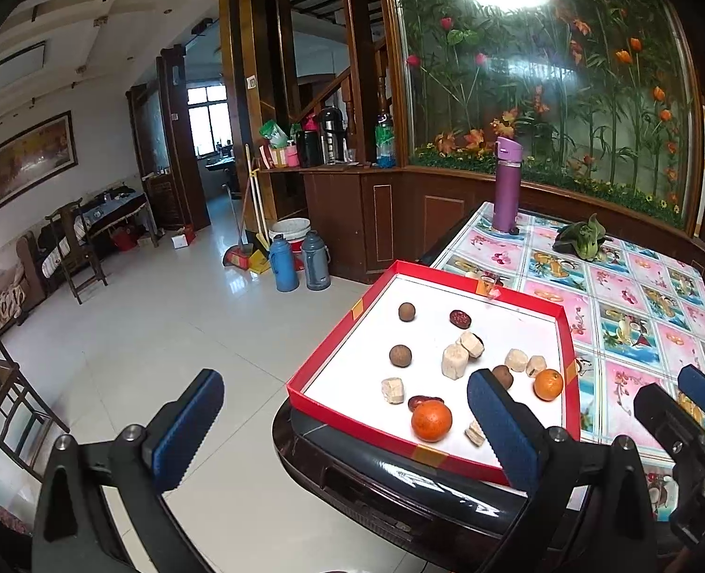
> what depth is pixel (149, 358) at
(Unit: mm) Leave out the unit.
1301
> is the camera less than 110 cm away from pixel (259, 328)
No.
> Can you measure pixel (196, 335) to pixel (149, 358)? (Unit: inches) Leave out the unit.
12.8
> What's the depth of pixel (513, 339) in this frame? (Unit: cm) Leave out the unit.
30.1
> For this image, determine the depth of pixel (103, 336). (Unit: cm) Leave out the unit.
146.4
